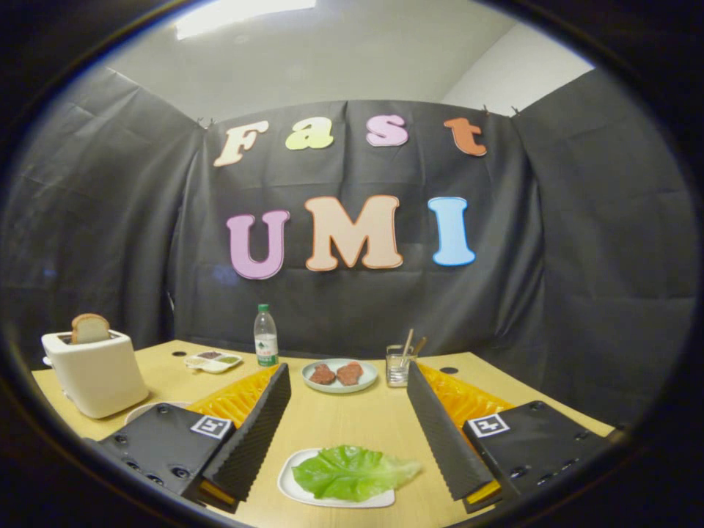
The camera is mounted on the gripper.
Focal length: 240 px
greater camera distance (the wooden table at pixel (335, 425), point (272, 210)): point (272, 210)
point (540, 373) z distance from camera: 28.1 in
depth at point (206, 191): 43.4 in
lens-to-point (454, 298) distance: 35.5 in
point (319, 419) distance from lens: 15.9 in
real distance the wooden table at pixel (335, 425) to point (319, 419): 1.7 in
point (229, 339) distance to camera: 37.9 in
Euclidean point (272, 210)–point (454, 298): 35.8 in
